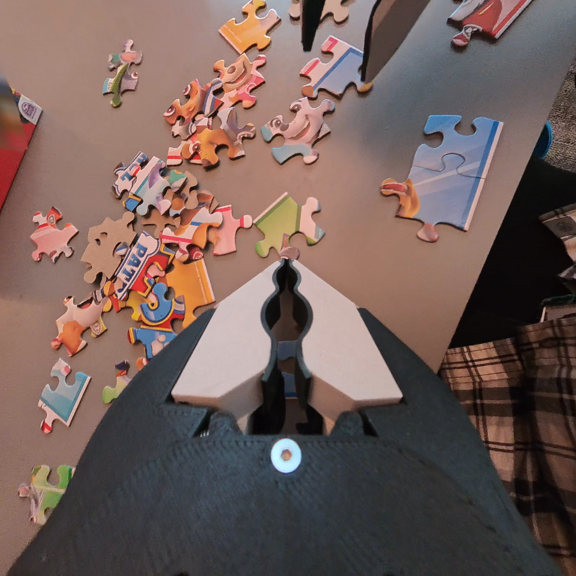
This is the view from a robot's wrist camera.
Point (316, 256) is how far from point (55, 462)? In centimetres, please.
Around 23.2 cm
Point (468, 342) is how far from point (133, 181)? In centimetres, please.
Around 33.0 cm
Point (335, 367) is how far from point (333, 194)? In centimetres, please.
Around 11.8 cm
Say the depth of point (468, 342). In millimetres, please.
Around 237 mm
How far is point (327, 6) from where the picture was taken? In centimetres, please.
Around 17.0 cm
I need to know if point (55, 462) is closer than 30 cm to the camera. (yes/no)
Yes
